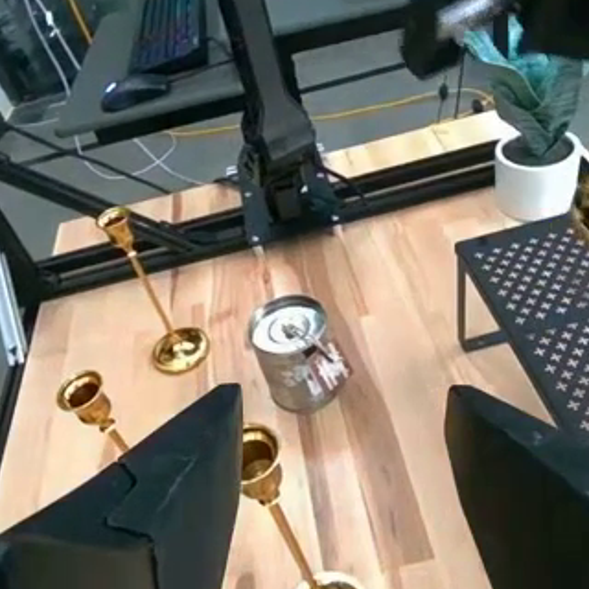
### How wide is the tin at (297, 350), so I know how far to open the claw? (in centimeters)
About 7 cm.

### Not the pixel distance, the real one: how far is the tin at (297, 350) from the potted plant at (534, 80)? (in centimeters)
It's about 39 cm.

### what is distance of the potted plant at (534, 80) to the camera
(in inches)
Close to 25 in.

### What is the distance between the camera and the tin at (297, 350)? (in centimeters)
Depth: 54 cm.

